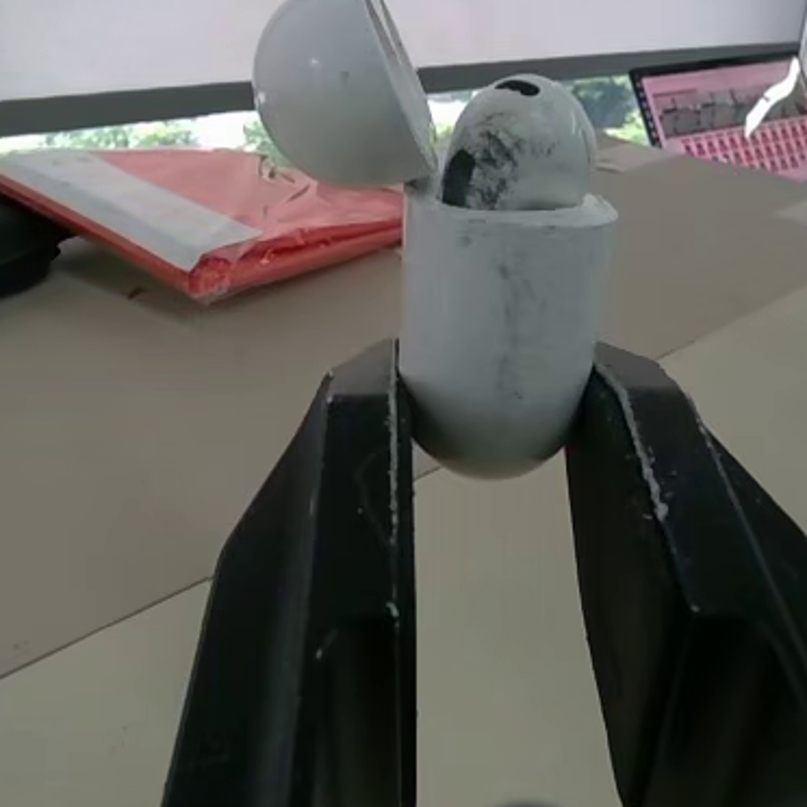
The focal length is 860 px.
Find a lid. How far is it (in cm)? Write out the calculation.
Position in the image: (341, 63)
Edges: (265, 125), (409, 58)
Apparent size = √((409 − 265)² + (125 − 58)²) = 159 px
True size ≈ 1.5 cm
Distance = focal length × true size ÷ apparent size = 860 × 1.5 ÷ 159 = 8.1 cm
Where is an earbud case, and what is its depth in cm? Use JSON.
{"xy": [508, 317], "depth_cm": 8.0}
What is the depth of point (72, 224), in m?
0.428
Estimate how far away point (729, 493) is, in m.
0.070
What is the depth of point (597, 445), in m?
0.081
